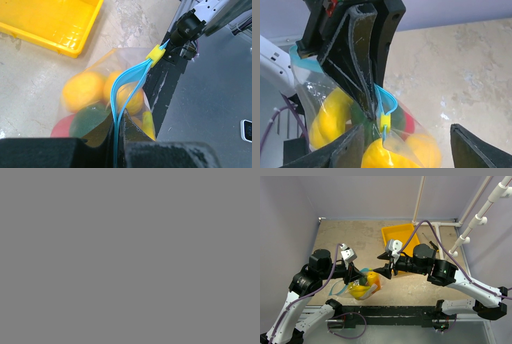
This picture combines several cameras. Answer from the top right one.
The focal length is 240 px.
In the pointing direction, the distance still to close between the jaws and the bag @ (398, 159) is 3.1cm.
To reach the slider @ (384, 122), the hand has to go left.
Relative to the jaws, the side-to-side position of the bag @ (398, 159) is 1.1cm left.
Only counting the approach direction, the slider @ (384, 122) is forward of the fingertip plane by 3.5cm.
